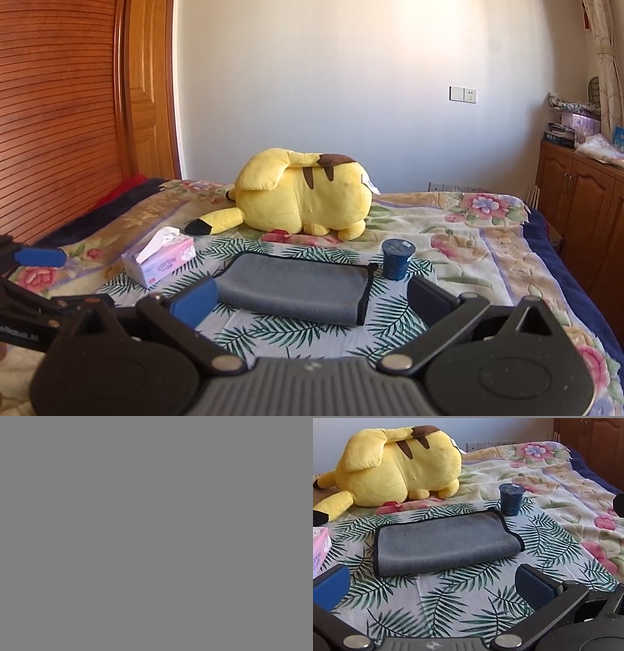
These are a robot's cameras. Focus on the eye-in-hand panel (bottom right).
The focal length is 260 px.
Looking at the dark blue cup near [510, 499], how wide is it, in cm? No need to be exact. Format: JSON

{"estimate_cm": 6}

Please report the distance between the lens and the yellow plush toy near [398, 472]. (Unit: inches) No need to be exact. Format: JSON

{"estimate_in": 29}

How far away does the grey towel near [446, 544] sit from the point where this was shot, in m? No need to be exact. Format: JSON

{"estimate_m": 0.51}

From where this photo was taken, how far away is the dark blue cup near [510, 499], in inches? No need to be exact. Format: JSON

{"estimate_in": 24}

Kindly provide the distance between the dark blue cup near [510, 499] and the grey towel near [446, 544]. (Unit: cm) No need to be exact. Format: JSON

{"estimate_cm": 21}

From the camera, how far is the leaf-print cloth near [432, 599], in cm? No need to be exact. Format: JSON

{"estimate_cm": 40}

